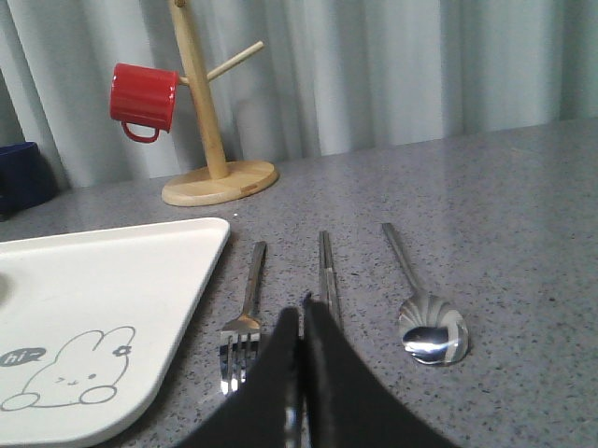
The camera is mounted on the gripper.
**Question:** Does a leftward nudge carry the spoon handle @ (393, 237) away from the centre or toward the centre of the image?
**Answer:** toward the centre

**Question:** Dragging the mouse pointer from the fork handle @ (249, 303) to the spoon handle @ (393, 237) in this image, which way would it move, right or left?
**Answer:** right

